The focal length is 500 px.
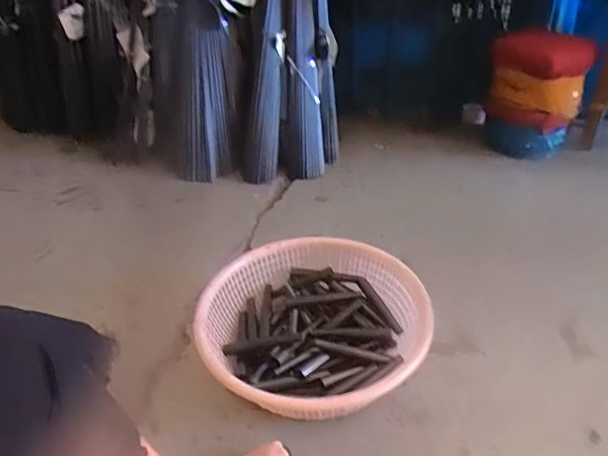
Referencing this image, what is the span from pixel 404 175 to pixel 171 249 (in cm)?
69.9

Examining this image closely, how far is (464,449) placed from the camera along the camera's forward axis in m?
0.79

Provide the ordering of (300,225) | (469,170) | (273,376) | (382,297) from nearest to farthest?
(273,376) → (382,297) → (300,225) → (469,170)

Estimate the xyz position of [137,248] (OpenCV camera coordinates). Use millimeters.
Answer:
(-474, 59, 1432)

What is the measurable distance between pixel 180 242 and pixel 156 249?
0.256 ft

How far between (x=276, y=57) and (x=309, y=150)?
28.8 cm

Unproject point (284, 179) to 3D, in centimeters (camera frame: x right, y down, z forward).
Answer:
(-6.0, -14.9, 152.5)

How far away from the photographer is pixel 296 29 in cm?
148.2

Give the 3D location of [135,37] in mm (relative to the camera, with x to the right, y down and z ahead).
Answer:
(-466, -528, 1390)

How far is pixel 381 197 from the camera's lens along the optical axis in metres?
1.38

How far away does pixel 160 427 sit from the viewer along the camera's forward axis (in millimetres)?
845

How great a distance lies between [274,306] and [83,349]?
550 mm

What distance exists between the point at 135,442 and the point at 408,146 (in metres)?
1.37

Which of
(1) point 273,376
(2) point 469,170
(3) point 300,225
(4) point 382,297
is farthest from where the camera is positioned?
(2) point 469,170

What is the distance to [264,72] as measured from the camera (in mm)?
1466

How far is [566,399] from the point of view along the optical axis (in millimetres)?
856

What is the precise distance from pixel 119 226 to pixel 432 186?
0.90 meters

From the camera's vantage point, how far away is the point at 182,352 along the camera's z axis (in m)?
0.97

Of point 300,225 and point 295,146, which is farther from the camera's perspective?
point 295,146

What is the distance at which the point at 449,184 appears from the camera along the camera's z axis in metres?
1.41

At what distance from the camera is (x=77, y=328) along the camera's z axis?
1.568ft

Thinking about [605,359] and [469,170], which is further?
[469,170]

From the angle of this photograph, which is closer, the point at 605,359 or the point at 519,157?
the point at 605,359
